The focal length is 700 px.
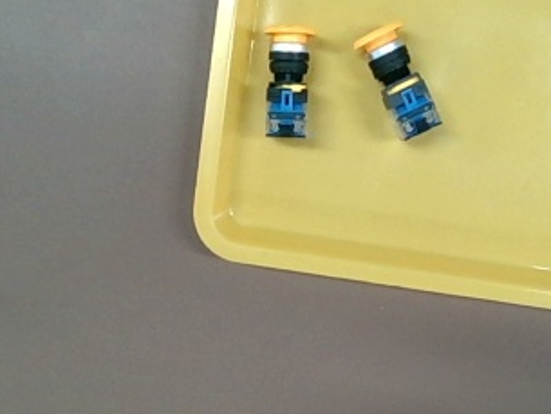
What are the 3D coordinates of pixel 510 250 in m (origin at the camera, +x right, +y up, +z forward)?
(0.182, -0.034, 0.536)

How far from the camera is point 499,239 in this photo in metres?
0.54

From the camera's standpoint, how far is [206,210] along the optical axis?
52.0 centimetres

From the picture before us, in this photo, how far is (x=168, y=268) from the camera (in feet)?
1.82

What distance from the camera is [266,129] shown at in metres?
0.52

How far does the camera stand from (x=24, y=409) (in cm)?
57.5

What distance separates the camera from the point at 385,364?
1.808 feet

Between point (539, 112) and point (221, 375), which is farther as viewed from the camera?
point (221, 375)

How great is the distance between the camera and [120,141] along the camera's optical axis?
0.55m

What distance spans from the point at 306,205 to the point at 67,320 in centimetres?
21.4

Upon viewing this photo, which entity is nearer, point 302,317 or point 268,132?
point 268,132

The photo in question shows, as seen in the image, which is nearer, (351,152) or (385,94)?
(385,94)

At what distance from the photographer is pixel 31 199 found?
55.5cm

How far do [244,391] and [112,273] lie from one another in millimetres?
142

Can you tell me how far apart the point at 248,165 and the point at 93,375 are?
214 mm

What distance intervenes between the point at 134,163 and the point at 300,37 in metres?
0.16

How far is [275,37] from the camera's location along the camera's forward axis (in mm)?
510

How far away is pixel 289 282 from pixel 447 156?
0.508 ft

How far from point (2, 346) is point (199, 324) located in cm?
16.4

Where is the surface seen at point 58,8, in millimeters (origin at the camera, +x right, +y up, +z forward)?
(-162, 148, 537)

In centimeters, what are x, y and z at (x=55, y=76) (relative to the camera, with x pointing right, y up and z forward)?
(-16.7, 9.8, 54.3)
